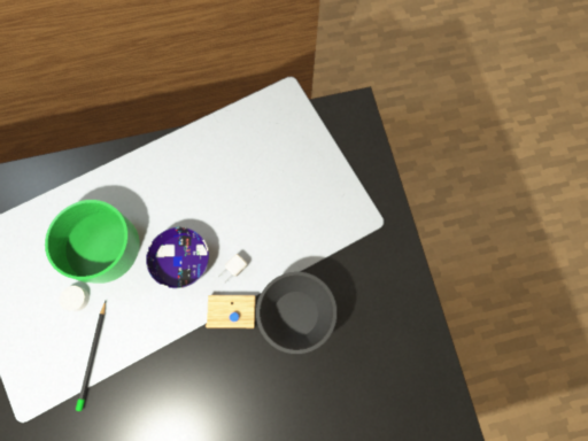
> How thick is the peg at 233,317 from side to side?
Approx. 1.3 cm
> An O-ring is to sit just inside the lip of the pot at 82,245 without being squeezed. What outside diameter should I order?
Approx. 10.4 cm
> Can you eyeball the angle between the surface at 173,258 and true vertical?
Approx. 90 degrees
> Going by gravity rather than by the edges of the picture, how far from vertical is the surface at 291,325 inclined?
Approx. 90 degrees
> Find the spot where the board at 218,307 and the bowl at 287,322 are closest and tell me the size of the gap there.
Approx. 1.7 cm
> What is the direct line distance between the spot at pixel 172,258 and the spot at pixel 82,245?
Approx. 13.6 cm
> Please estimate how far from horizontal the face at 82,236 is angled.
Approx. 0 degrees
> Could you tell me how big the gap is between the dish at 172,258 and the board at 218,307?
Approx. 2.5 cm
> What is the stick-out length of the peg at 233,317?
Approx. 0.7 cm
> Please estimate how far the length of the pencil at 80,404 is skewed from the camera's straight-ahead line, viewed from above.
Approx. 5 degrees
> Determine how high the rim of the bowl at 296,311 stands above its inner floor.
Approx. 4.5 cm
